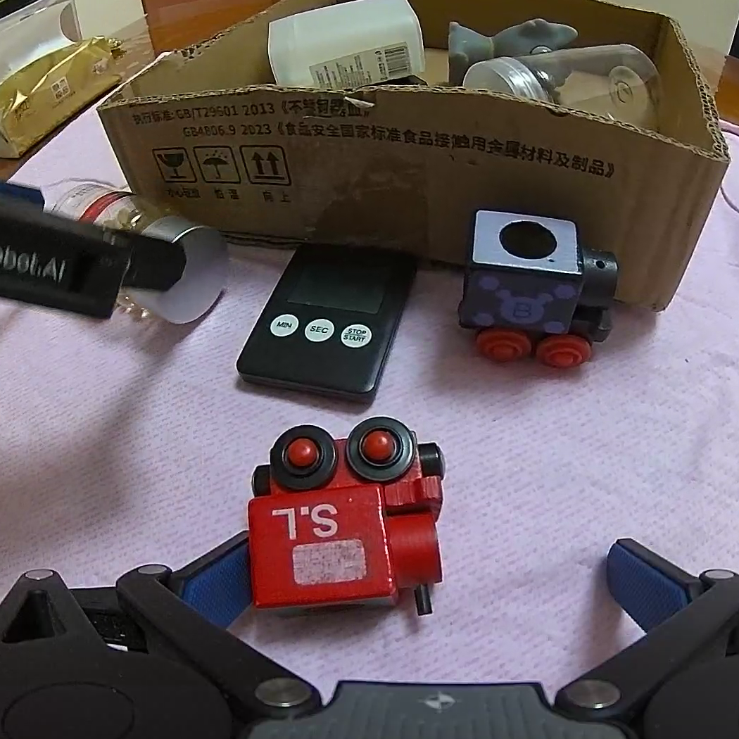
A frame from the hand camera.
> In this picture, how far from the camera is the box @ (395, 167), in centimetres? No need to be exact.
17 centimetres
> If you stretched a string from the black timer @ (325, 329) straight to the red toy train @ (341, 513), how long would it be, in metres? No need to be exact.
0.08 metres
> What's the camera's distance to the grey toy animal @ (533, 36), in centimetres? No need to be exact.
23 centimetres
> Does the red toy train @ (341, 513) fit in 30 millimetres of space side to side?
nope
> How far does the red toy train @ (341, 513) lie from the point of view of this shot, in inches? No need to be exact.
5 inches
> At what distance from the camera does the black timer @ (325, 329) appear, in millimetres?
182 millimetres
